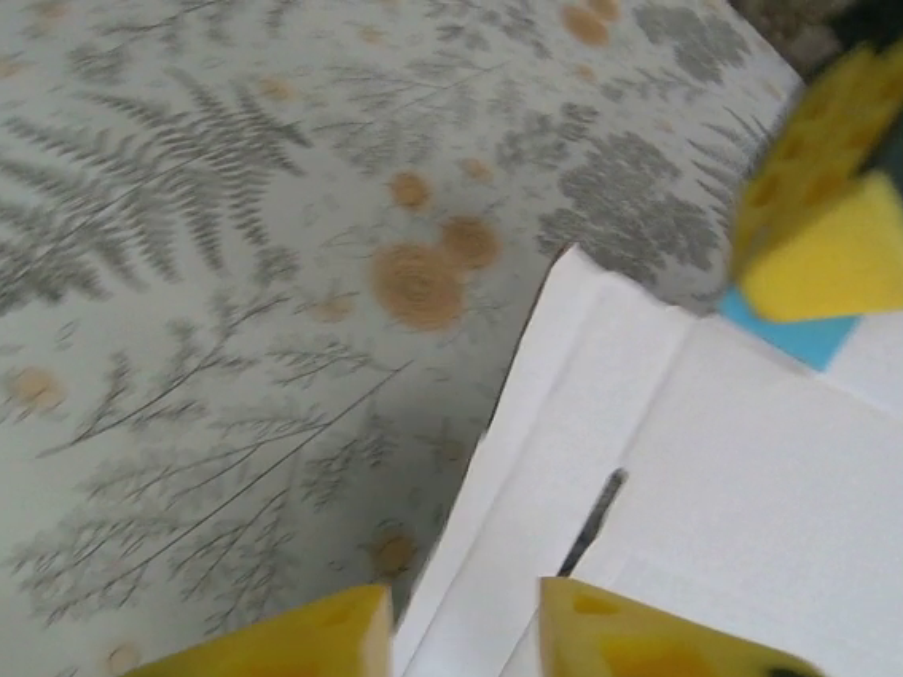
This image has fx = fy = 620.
**Side offset from my fingertips to the paper box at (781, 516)? Answer in inches.**
3 inches right.

